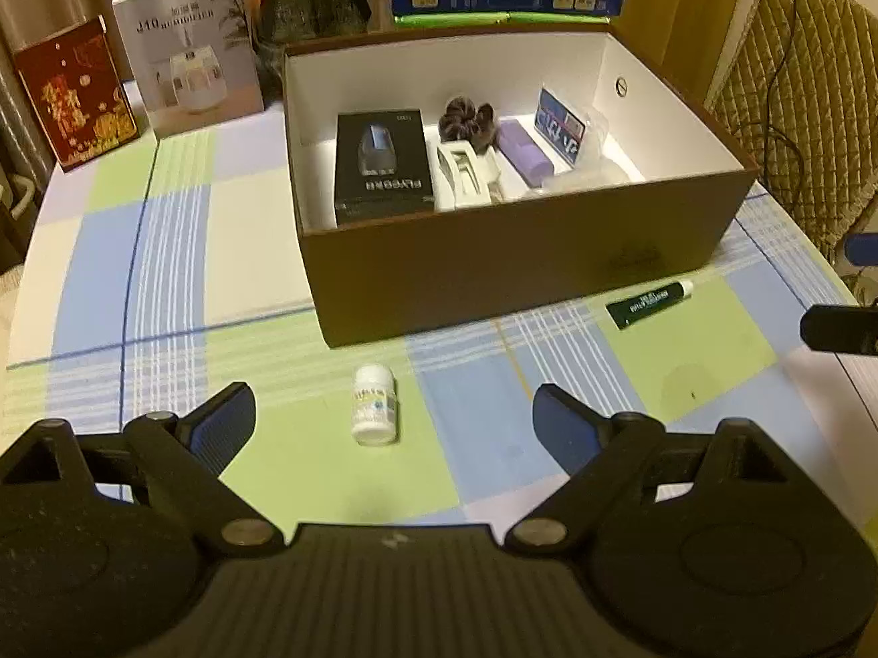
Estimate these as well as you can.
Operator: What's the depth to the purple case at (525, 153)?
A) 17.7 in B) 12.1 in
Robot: A
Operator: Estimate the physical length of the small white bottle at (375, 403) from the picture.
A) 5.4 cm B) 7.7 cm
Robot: A
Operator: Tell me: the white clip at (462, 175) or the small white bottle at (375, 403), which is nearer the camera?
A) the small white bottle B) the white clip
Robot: A
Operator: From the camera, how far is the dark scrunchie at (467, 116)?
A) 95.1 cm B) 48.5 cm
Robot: B
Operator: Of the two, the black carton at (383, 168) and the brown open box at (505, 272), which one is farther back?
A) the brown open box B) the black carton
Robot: B
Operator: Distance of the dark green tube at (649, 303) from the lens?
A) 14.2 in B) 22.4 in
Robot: A
